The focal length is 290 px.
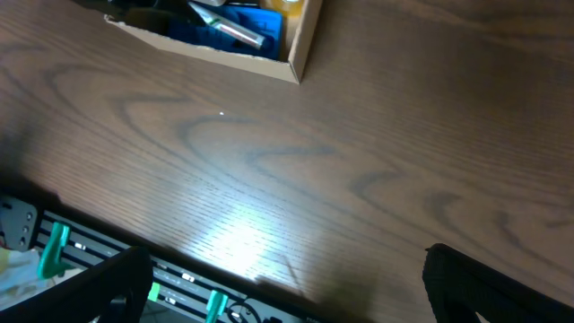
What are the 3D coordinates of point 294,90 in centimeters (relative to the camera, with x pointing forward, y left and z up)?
(36.1, -1.3, 8.7)

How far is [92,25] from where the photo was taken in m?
0.39

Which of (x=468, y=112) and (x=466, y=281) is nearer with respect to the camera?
(x=466, y=281)

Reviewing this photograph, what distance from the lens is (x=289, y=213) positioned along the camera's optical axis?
1.221ft

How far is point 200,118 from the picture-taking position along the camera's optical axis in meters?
0.38

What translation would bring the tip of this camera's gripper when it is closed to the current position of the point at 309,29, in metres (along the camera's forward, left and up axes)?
(0.218, -0.028, 0.176)

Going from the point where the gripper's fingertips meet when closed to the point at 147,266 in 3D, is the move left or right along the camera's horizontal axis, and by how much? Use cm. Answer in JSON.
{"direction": "left", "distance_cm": 4.4}

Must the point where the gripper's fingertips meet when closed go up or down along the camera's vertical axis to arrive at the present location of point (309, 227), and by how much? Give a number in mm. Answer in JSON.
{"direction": "down", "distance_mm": 51}

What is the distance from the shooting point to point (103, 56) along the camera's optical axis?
388 mm

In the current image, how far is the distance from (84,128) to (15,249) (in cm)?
18.4

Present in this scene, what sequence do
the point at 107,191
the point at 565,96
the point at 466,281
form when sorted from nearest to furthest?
1. the point at 466,281
2. the point at 565,96
3. the point at 107,191

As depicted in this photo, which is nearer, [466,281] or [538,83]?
[466,281]

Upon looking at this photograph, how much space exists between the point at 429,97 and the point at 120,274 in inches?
14.07

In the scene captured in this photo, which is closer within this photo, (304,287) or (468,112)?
(468,112)

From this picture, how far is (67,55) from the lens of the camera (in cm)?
39.4

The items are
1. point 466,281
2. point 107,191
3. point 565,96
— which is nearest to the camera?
point 466,281

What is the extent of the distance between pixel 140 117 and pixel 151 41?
0.357ft

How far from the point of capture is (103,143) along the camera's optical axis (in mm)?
396

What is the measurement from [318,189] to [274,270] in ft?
0.40

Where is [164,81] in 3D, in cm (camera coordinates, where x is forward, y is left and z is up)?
(38.0, 15.7, 10.4)

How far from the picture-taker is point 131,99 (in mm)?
387

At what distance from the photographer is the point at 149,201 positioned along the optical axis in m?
0.39

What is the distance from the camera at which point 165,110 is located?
38.2 centimetres

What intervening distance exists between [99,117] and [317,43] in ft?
1.01

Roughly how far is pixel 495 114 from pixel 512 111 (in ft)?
0.06

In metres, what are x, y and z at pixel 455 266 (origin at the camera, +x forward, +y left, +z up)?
(0.079, -0.047, -0.029)

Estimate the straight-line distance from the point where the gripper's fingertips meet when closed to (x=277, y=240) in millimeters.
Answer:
290
